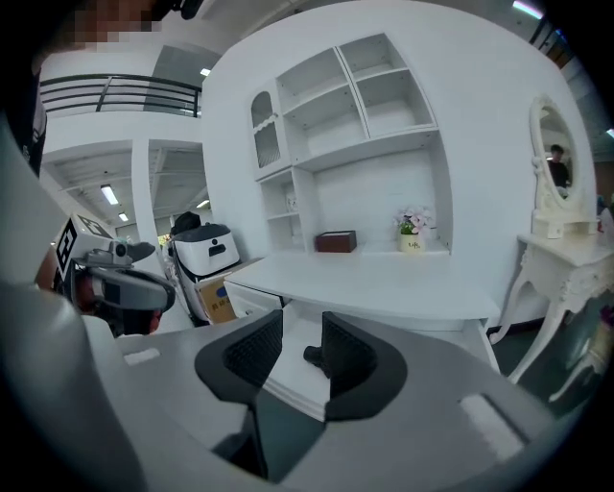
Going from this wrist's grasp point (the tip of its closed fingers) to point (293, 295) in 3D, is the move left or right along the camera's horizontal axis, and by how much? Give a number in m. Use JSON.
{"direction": "left", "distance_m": 0.036}

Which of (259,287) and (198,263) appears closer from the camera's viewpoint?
(259,287)

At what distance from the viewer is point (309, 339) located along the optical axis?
396 millimetres

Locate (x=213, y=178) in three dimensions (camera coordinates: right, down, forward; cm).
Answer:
(-116.9, -82.6, 154.8)

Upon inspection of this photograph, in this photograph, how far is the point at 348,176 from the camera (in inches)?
31.43

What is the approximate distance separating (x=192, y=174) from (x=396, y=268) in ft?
12.70

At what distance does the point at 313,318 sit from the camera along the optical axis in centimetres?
48.6

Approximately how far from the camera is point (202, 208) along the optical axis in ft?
15.87

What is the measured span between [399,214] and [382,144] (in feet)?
1.07

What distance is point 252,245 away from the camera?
4.651 feet

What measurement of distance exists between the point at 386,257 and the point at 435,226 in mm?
372

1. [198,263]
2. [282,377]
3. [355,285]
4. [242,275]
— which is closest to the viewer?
[282,377]

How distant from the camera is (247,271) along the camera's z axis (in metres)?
0.72

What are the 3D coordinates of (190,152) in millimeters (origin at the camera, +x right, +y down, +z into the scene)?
(-1811, -1430, 1672)

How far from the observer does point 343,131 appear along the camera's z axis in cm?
72.9

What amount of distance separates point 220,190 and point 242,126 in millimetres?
771

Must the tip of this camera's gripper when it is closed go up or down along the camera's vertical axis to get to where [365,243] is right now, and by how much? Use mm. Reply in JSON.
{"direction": "up", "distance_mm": 55}

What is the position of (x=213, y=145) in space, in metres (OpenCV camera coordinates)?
(-1.149, -1.215, 1.404)

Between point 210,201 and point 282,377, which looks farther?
point 210,201

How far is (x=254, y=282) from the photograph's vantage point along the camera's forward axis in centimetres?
57.0

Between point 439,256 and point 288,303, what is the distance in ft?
2.08

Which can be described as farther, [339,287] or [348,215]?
[348,215]

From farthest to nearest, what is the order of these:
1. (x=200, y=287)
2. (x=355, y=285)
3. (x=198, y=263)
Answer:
(x=198, y=263), (x=200, y=287), (x=355, y=285)

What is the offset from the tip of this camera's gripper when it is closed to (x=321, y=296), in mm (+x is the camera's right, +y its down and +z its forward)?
(52, 102, 306)

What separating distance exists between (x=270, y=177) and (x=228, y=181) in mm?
900

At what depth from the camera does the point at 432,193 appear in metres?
0.59

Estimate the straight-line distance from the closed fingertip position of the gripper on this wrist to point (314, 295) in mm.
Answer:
335
